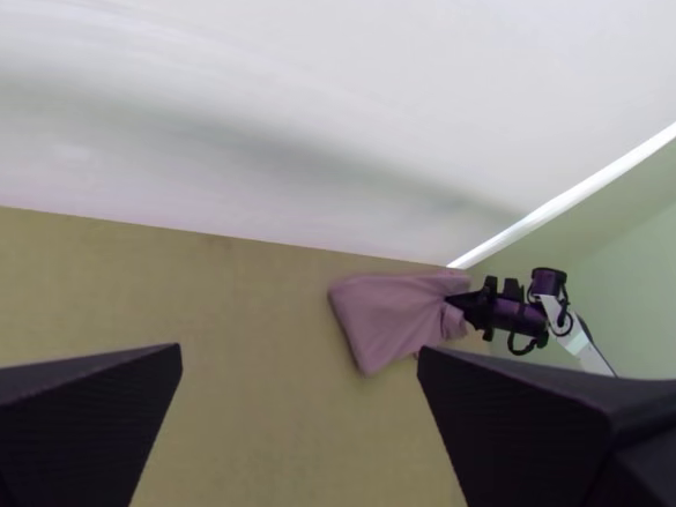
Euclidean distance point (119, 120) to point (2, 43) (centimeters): 17.9
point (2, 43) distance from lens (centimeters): 24.3
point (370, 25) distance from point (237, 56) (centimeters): 14.7
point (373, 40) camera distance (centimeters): 40.4
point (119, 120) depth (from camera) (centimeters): 40.2
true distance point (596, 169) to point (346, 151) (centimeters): 73.9
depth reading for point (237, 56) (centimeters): 37.7
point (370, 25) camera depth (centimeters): 38.3
